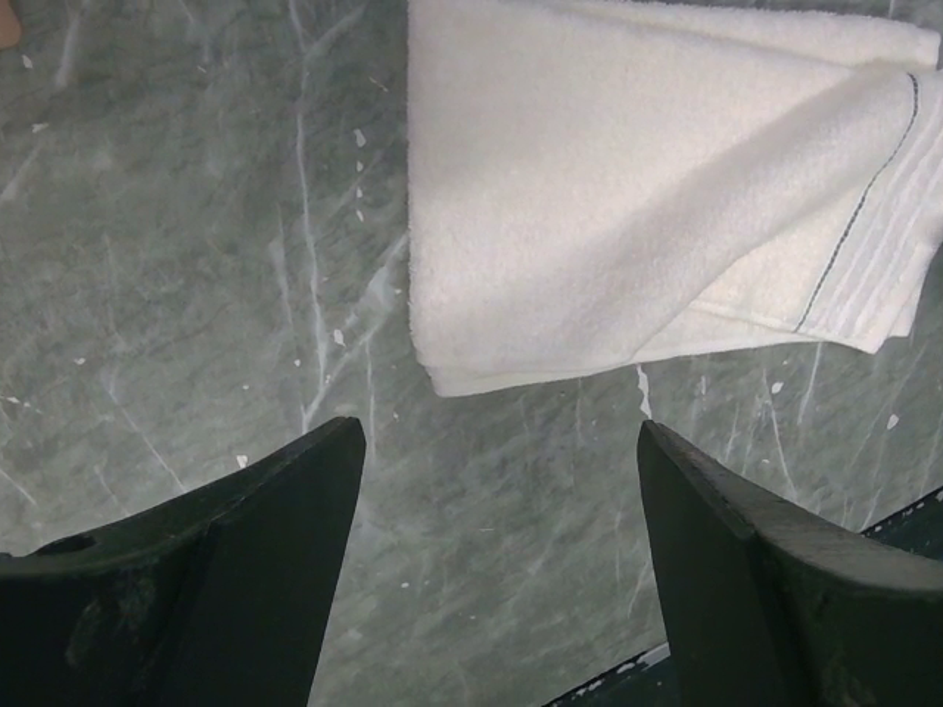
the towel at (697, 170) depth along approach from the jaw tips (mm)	178
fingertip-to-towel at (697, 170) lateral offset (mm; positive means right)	+86
